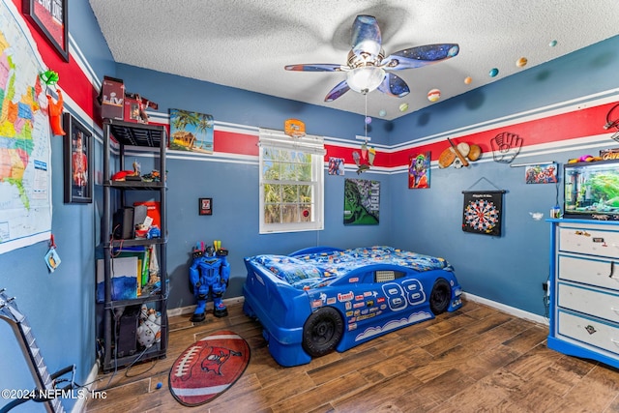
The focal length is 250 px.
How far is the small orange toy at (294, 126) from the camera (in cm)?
356.5
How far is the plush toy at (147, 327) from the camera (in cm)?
202.3
